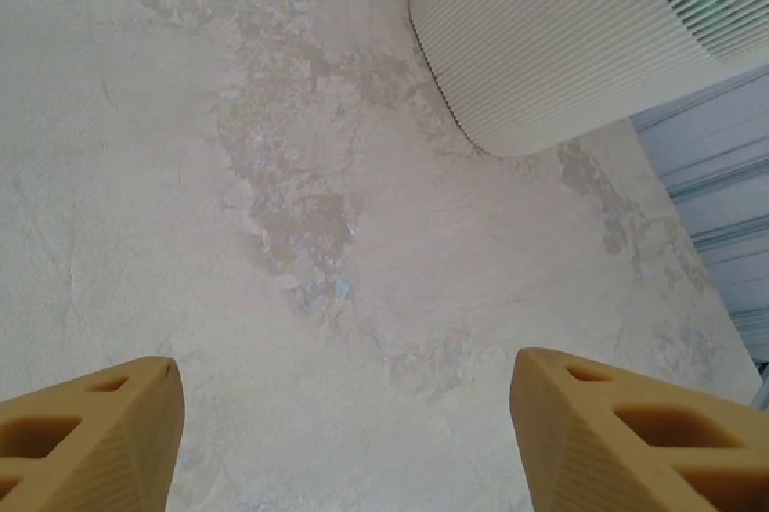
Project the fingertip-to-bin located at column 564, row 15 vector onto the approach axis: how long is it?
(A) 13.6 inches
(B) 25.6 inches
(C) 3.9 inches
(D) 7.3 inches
(A)
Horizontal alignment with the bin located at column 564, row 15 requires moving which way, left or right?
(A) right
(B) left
(A)
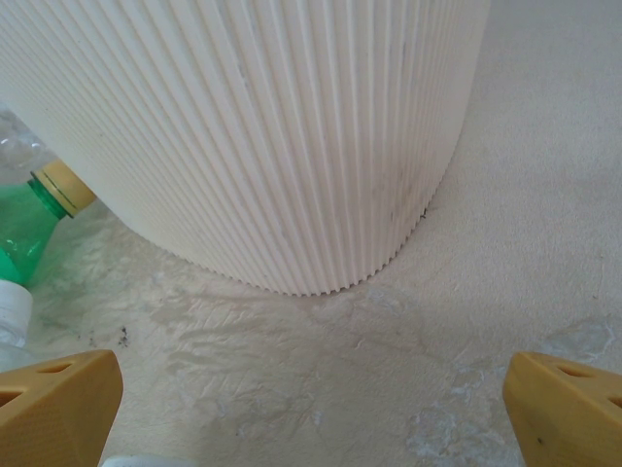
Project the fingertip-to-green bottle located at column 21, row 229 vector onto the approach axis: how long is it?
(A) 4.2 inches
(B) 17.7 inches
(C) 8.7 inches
(A)
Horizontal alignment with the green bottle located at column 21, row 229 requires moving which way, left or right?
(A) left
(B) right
(A)
